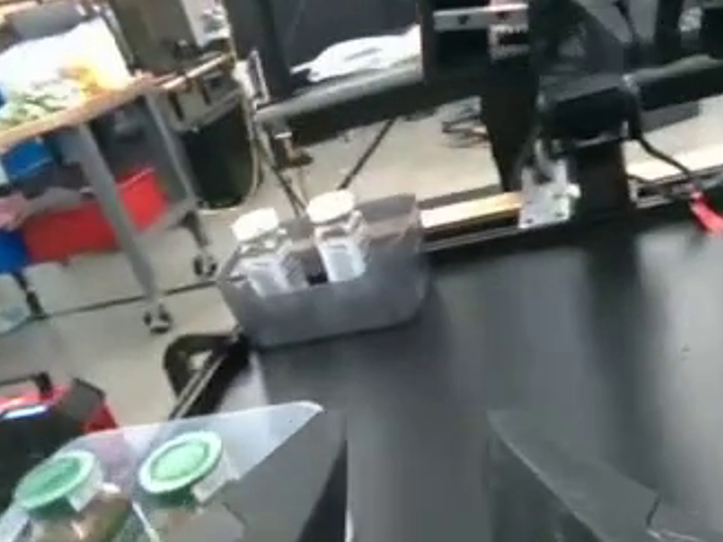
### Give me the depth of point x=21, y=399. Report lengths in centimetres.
Point x=21, y=399 sits about 194.4cm away.

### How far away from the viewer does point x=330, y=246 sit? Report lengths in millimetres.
Somewhere near 696mm.

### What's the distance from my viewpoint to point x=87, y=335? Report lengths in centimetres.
Approximately 346.1cm.

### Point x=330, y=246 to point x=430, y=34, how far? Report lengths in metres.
0.330m

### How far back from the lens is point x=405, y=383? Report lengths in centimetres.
About 56.9cm from the camera.

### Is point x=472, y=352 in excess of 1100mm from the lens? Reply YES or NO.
NO.

